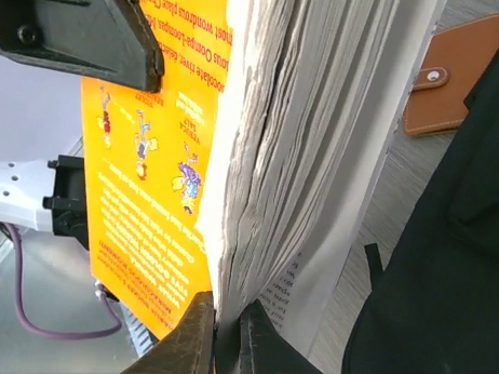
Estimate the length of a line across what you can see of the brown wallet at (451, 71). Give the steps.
True span ≈ 11.5 cm
Endpoints: (420, 134), (478, 18)
Span in the image = √((478 - 420)² + (134 - 18)²) = 130 px
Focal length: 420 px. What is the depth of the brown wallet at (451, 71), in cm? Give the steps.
Depth = focal length × true span / span in the image = 420 × 11.5 / 130 = 37.2 cm
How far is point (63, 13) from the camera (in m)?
0.15
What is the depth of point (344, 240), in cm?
12.1
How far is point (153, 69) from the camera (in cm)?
13.1
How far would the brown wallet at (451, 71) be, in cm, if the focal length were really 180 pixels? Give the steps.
Depth = focal length × true span / span in the image = 180 × 11.5 / 130 = 15.9 cm
